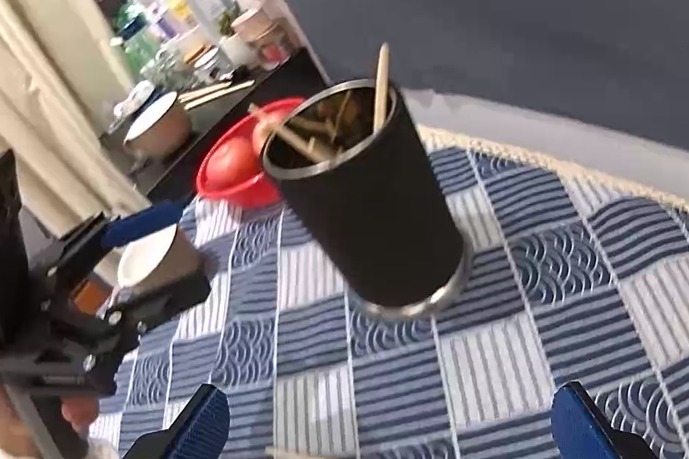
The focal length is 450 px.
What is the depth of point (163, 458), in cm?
7.9
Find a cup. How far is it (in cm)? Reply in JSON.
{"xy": [371, 203], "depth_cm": 28.0}
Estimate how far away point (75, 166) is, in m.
0.947
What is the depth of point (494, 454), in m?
0.275
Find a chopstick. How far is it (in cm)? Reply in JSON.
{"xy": [274, 452], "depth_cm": 33.5}
